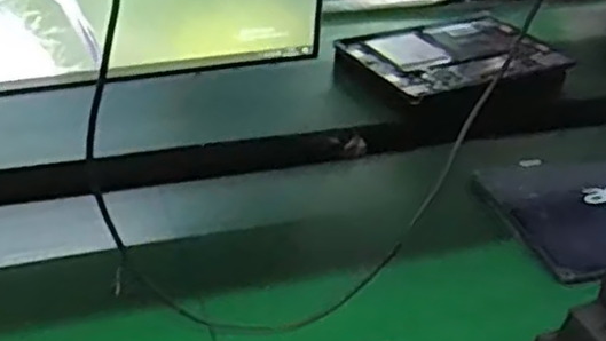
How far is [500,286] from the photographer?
2.083 feet

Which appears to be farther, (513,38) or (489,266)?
(513,38)

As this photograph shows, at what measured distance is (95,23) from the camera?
0.654 meters

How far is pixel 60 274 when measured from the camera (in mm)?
625

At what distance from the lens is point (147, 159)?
2.469 ft

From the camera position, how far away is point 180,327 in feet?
1.935

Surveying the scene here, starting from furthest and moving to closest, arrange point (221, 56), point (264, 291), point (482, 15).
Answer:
point (482, 15)
point (221, 56)
point (264, 291)

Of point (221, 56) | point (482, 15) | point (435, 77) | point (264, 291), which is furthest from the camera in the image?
point (482, 15)

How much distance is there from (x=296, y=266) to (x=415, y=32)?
44.9 centimetres

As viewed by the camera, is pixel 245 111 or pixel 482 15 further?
pixel 482 15

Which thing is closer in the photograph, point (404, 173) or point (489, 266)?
point (489, 266)

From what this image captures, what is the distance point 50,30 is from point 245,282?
0.252 m

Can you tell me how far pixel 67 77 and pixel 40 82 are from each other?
21 mm

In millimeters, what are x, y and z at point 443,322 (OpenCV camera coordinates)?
(108, 116, 610)

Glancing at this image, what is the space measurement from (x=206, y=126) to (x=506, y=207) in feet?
1.083

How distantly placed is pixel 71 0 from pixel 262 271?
262 mm

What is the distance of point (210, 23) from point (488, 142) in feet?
1.011

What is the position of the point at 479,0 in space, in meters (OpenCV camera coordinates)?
(0.248, -0.239, 1.126)

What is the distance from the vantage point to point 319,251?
2.228ft

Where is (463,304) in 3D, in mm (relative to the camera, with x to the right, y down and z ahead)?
(126, 105, 624)

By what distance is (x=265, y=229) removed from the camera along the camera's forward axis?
2.314 ft

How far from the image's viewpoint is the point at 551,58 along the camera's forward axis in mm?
947

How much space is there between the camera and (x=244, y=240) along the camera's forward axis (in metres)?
0.688
